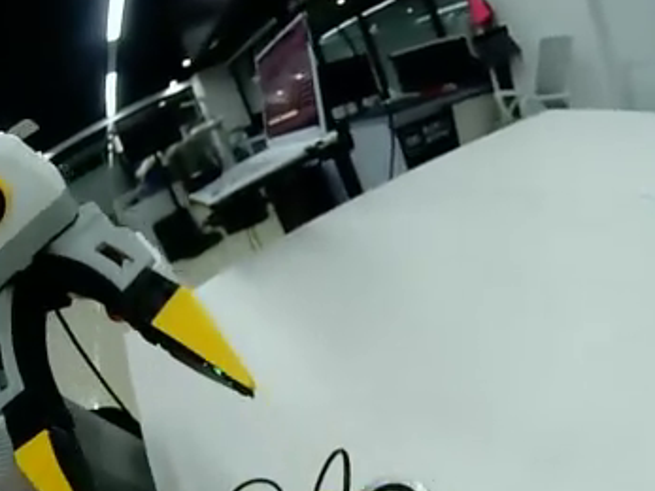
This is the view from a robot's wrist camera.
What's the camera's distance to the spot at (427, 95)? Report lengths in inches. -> 89.1
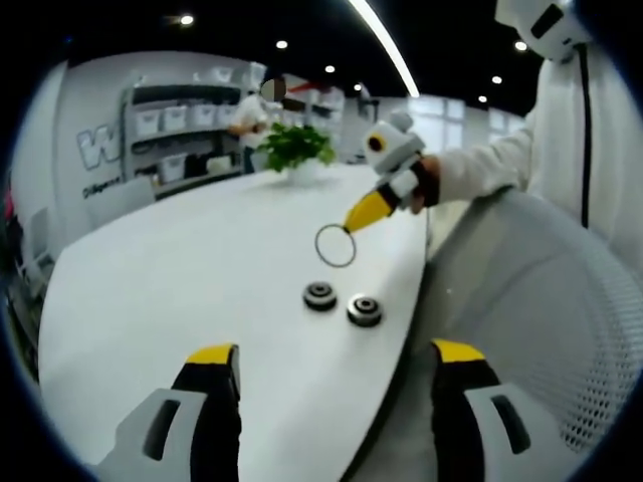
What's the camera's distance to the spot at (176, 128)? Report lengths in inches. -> 57.4
